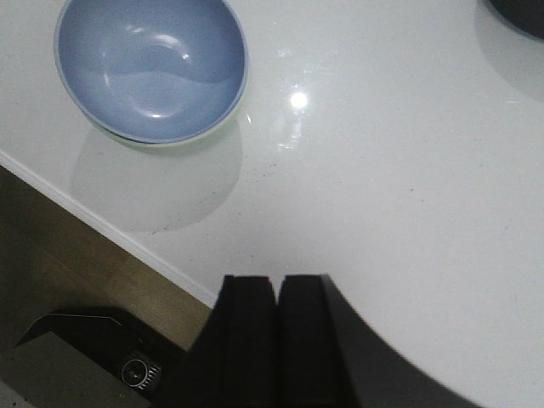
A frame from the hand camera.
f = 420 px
What's the depth of the spot at 193,86 in this frame? Tell me briefly.
The spot at 193,86 sits about 363mm away.
When you look at this picture and think about how far things are from the camera, which would you say is nearer, the spot at 380,362 or the spot at 518,159? Tell me briefly.
The spot at 380,362 is in front.
I'd like the distance from the camera to the spot at 322,62. Tell me briefly.
Estimated at 400mm.
How far into the scene is the spot at 173,377, counting from the camera? Tell me briefly.
Its depth is about 76mm.
